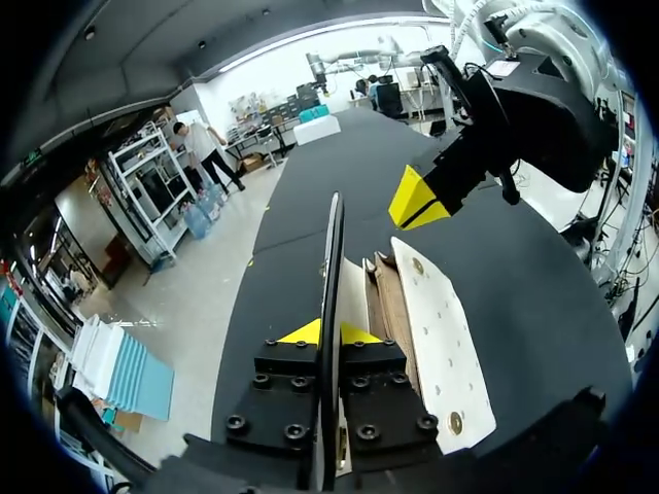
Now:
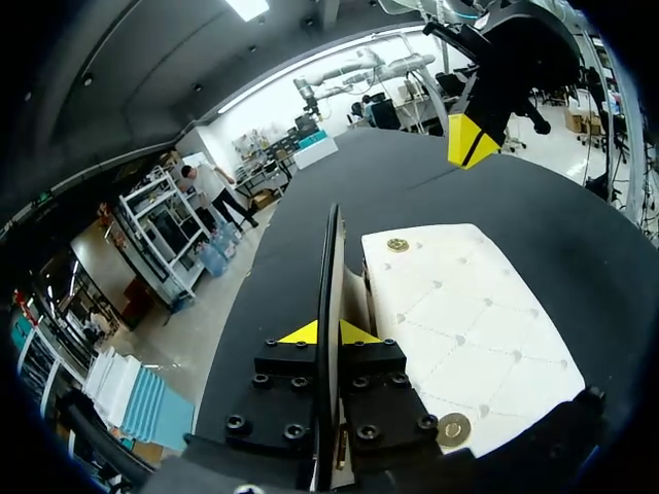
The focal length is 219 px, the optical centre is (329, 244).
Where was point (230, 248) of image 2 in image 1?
[214, 210]
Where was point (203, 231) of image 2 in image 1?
[189, 190]
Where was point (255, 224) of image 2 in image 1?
[242, 188]
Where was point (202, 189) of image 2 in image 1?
[192, 148]
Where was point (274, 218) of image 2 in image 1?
[273, 201]
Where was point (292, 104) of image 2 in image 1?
[296, 72]
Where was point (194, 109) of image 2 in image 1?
[194, 66]
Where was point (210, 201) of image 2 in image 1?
[199, 160]
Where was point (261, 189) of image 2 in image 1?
[251, 153]
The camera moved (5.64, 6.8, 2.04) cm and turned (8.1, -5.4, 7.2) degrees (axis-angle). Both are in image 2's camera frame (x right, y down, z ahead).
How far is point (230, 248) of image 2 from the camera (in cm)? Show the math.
Match in image 1: (214, 210)
Lens distortion: too large to triangulate
Depth ≈ 333.8 cm
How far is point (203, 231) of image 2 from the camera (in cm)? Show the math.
Match in image 1: (189, 190)
Lens distortion: too large to triangulate
Depth ≈ 357.2 cm
